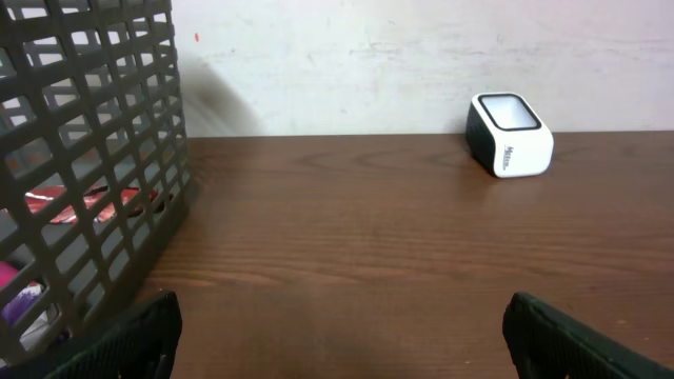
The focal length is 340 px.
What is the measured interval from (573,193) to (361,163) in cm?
29.1

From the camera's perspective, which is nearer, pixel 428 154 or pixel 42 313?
pixel 42 313

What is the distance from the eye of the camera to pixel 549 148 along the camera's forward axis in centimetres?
47.2

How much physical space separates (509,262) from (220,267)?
291mm

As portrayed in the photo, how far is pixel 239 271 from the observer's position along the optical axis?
33.8cm

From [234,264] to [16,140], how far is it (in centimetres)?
20.9

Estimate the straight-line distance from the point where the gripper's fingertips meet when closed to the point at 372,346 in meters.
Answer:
0.197

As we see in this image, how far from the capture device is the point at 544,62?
1.849ft

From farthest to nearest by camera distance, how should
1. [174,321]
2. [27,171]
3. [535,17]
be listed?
1. [535,17]
2. [27,171]
3. [174,321]

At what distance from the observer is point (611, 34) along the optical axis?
0.543 meters

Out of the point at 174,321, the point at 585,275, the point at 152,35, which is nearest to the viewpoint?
the point at 174,321

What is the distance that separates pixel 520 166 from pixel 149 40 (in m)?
0.468

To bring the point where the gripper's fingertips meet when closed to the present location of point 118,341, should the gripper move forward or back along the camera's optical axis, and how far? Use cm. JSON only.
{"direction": "back", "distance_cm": 2.2}

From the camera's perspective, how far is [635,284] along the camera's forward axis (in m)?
0.317

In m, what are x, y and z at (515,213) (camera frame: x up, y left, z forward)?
(-0.028, -0.214, 0.414)

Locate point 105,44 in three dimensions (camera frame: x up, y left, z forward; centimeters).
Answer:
(10.2, 16.3, 23.6)

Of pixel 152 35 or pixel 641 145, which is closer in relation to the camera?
pixel 152 35

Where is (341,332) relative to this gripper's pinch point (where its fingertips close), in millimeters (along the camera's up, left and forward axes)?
(-83, -3, 184)

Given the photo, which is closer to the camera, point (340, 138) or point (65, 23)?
point (65, 23)

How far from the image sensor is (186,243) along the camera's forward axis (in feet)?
1.224

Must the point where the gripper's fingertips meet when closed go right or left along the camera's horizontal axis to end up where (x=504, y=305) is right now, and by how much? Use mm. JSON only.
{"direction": "right", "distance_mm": 146}

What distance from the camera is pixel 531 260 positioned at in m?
0.346

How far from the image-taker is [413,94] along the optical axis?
0.586 m

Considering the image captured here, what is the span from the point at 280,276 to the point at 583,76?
60.1 cm

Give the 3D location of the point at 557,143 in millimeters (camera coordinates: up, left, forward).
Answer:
(80, -376, 586)

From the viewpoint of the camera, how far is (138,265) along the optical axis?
1.005 feet

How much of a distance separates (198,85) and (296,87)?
164 mm
